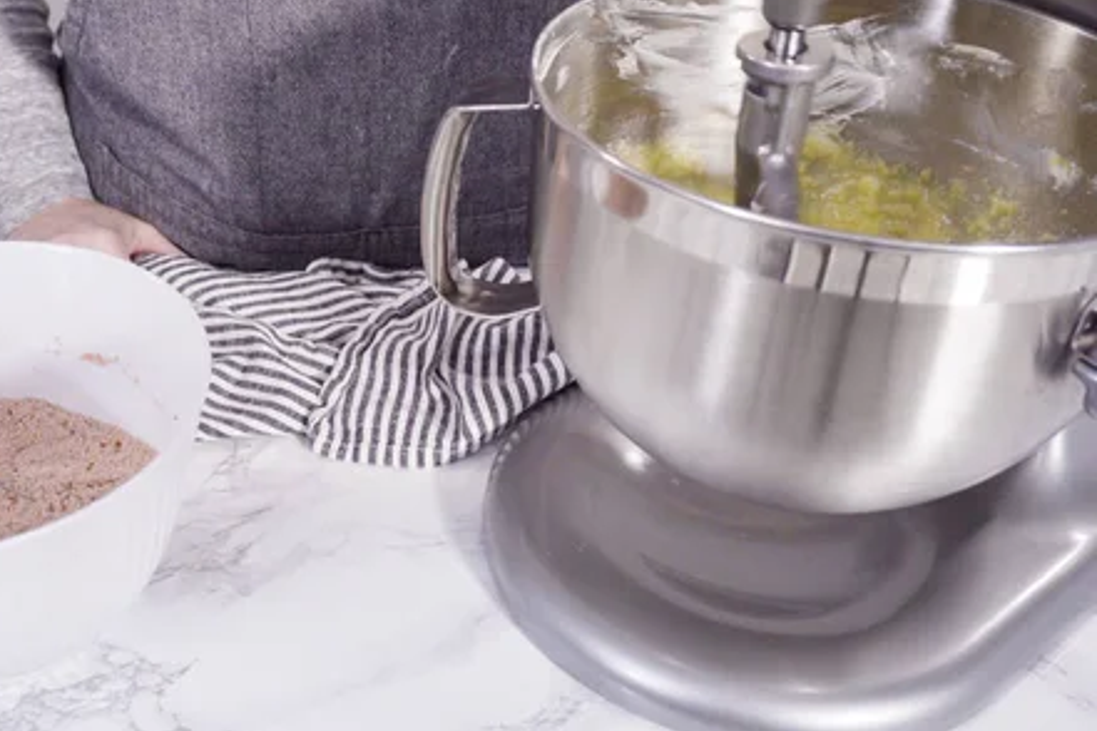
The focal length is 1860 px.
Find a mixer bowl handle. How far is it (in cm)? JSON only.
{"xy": [446, 222], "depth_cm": 87.6}
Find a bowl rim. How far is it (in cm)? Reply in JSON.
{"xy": [6, 540], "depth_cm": 77.8}
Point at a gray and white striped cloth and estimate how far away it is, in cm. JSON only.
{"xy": [359, 359], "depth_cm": 100.2}
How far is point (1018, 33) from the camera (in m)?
0.847
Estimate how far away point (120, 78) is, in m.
1.173
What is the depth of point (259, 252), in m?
1.181
